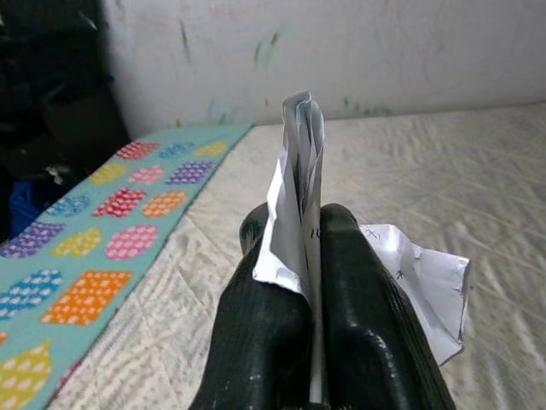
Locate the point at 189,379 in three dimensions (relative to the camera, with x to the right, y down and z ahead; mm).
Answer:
(-119, 257, 507)

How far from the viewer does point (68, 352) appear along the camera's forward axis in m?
0.593

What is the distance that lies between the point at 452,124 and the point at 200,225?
2.689 feet

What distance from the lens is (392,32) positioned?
111.7 cm

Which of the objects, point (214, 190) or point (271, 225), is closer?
point (271, 225)

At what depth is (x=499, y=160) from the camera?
86.0 cm

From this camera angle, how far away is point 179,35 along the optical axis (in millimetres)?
1296

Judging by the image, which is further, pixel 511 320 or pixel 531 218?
pixel 531 218

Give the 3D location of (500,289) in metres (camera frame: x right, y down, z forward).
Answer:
(0.357, 0.136, 0.542)

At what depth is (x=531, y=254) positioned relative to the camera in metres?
0.591

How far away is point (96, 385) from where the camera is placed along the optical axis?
1.736 ft

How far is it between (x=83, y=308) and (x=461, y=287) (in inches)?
28.87

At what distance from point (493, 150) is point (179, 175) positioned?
886mm

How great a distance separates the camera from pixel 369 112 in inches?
49.74

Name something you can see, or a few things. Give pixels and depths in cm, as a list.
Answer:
- crumpled white paper (293,184): 7.9 cm

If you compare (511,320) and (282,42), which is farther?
(282,42)

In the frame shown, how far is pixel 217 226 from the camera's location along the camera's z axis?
83.3 centimetres

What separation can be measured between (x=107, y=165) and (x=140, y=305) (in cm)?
74.8
